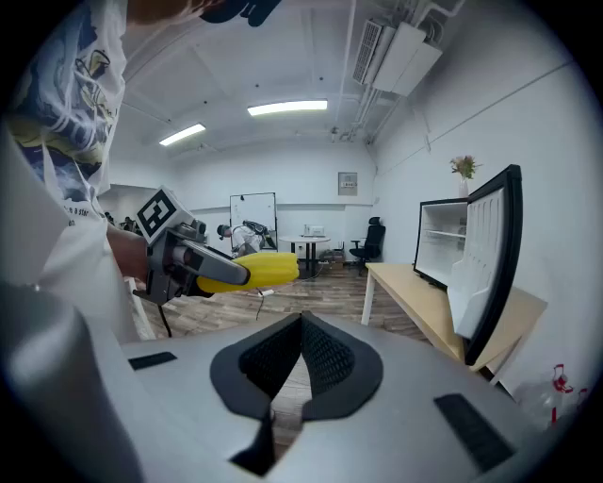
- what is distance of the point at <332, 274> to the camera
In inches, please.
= 108.9
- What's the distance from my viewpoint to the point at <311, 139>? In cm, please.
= 296.7
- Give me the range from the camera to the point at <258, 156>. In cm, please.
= 311.2
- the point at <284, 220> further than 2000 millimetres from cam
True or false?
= true
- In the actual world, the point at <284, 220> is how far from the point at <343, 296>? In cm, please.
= 219.4
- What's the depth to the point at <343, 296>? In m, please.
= 1.939
